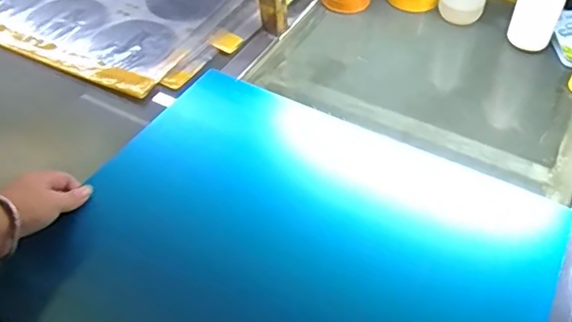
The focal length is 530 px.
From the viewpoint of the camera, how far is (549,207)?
615mm

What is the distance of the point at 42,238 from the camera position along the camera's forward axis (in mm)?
564

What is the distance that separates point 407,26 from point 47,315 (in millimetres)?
642

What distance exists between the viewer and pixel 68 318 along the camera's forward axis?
21.12 inches

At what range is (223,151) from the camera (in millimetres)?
687

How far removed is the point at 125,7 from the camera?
842mm

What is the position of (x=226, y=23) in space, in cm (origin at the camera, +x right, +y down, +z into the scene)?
(-8.6, -20.6, 81.1)

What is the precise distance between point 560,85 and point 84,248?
2.118 ft

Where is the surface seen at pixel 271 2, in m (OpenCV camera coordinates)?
(-0.018, -0.227, 0.762)

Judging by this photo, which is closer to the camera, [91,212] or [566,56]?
[91,212]

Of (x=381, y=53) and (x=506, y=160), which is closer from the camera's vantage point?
(x=506, y=160)

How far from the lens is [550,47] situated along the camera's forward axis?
0.743 meters

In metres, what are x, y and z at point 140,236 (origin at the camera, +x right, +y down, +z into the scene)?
(-0.158, 0.083, 0.616)

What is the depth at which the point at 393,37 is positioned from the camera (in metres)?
0.852

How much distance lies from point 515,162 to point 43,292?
0.541 m

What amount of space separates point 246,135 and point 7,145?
11.41 inches

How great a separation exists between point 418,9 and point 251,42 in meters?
0.270

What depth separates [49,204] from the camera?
0.542 metres

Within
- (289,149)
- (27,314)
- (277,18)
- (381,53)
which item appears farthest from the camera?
(381,53)

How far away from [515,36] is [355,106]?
0.281 m

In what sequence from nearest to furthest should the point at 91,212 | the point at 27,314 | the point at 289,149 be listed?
the point at 27,314, the point at 91,212, the point at 289,149

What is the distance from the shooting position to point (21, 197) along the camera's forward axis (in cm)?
55.0

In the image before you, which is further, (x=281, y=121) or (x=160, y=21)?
(x=160, y=21)
